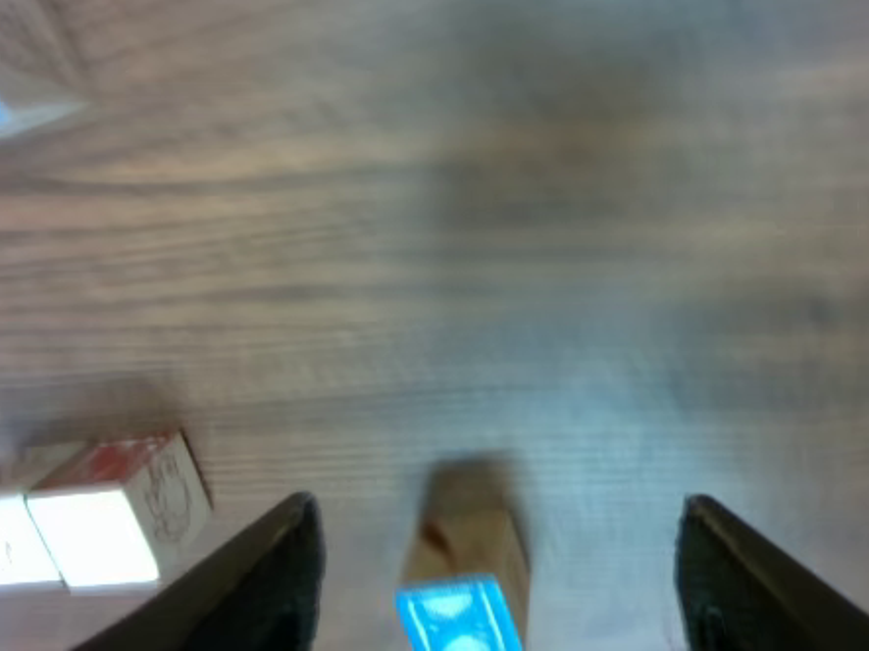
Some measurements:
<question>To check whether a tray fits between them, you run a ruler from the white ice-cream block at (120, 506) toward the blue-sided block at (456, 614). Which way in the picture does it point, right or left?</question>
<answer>Right</answer>
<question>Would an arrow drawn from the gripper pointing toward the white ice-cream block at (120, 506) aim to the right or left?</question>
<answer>Left</answer>
